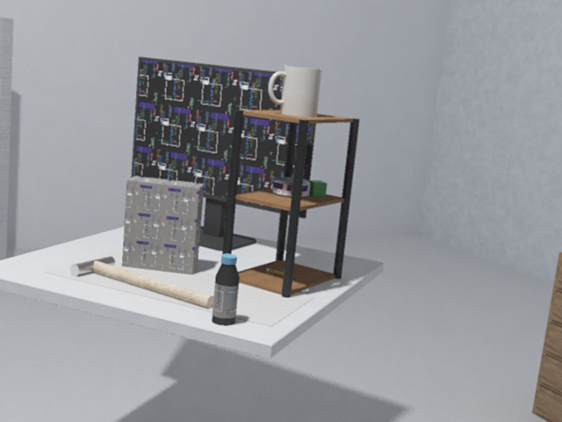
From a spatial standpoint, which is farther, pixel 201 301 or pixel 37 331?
pixel 37 331

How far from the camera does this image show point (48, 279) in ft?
5.44

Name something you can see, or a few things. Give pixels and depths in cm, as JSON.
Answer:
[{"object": "monitor", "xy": [202, 134], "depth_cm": 211.3}, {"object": "box", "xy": [162, 225], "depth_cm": 177.2}]

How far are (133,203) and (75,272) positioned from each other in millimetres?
200

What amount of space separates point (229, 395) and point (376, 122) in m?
3.13

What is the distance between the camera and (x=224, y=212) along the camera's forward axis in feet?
7.01

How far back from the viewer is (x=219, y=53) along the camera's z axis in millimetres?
4841

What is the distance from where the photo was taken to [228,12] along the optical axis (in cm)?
481.3

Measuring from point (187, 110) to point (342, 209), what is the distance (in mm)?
557

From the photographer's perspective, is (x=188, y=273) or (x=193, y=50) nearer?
(x=188, y=273)

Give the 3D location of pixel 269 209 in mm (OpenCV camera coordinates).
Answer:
(-31, -3, 2034)

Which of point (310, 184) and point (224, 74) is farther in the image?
point (224, 74)

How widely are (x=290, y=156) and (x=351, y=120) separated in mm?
192

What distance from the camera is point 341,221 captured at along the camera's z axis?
185.1 centimetres

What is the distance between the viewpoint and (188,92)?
212.1 cm

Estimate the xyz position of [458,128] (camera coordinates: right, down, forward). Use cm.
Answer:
(126.5, -58.4, 558.3)

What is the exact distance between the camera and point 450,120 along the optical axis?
18.542 feet

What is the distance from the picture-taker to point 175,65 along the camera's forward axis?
2.13m
